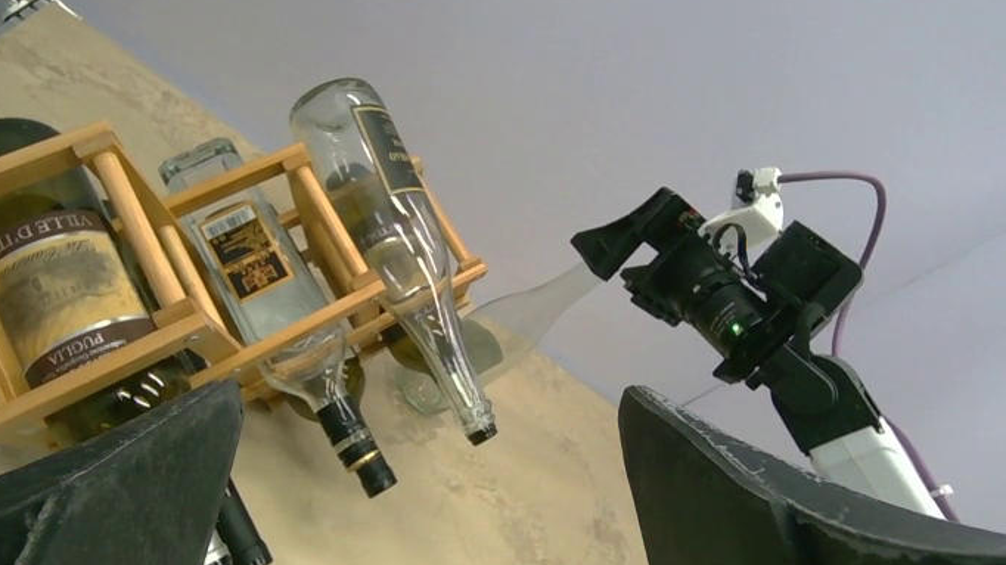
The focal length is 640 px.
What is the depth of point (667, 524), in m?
0.12
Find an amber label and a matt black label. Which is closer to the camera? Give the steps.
Amber label: at (59, 286), depth ≈ 33.7 cm
Matt black label: at (385, 145), depth ≈ 51.0 cm
Comparison: 33.7 < 51.0
Answer: amber label
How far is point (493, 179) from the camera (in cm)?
90.6
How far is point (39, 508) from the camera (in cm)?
7.7
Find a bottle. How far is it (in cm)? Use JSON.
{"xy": [263, 285], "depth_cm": 47.2}
